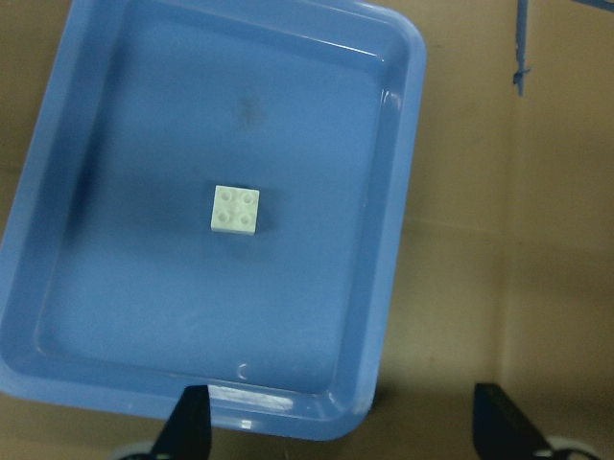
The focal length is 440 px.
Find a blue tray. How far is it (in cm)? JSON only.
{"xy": [286, 100], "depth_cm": 37.5}
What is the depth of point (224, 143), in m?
0.36
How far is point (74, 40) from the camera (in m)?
0.32
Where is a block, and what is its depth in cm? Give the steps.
Pixel: (235, 205)
Edges: (232, 232), (237, 188)
Apparent span = √((237 - 232)² + (232 - 188)²) = 44 px
Actual span ≈ 3.4 cm
Distance from the camera = focal length · actual span / apparent span = 440 · 3.4 / 44 = 34.0 cm
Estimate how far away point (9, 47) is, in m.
0.34
